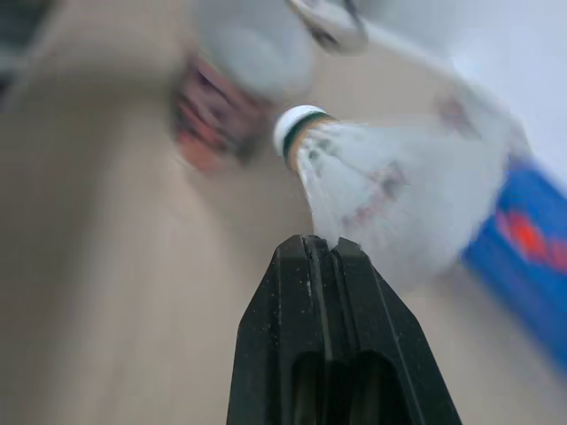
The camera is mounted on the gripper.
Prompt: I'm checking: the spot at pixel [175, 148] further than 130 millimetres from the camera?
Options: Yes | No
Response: Yes

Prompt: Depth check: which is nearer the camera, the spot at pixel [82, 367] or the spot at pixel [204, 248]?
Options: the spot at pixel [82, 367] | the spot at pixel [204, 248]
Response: the spot at pixel [82, 367]

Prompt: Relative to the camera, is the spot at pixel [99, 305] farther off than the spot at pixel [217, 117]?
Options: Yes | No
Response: No

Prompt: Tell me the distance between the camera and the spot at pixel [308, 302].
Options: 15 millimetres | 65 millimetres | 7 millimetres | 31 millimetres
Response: 65 millimetres

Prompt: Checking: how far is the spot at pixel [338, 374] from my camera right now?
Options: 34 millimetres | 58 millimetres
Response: 58 millimetres

